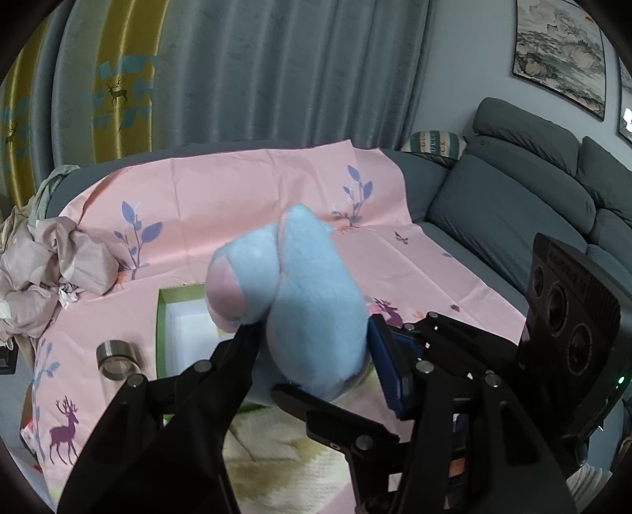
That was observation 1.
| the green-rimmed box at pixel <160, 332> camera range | 26.7 cm |
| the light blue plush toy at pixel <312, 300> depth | 9.3 cm |
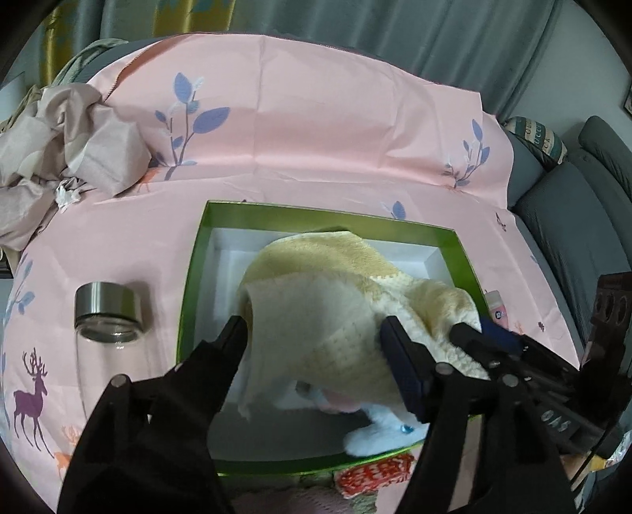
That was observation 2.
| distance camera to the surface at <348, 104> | 34.0 cm |
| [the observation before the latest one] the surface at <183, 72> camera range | 56.7 cm |
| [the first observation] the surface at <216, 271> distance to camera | 9.1 cm |
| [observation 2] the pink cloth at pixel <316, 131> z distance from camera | 35.7 cm |
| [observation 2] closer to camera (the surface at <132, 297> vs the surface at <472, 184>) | the surface at <132, 297> |
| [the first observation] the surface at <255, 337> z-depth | 9.9 cm |
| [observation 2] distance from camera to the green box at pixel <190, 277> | 14.6 cm |
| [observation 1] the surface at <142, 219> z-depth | 41.1 cm |
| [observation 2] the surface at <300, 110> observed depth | 32.5 cm |
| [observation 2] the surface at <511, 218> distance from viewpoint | 54.3 cm |
